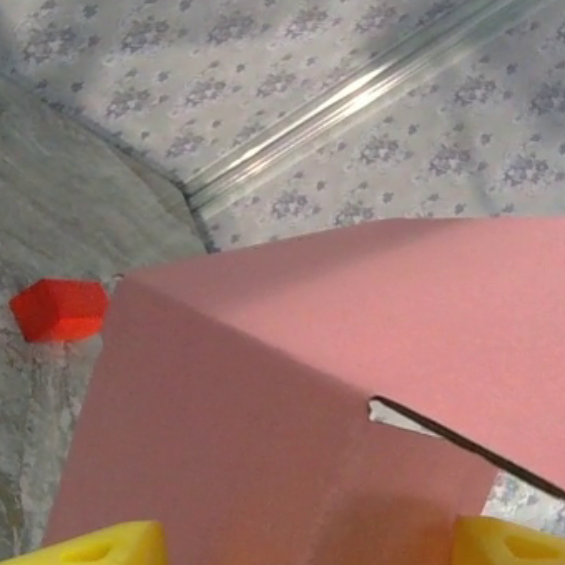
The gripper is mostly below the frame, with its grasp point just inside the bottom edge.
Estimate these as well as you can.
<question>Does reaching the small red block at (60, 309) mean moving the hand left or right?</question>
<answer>left</answer>
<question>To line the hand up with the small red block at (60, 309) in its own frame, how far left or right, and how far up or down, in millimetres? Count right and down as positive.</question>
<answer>-145, 96</answer>
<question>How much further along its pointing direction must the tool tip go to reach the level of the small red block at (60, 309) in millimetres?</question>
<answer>281</answer>
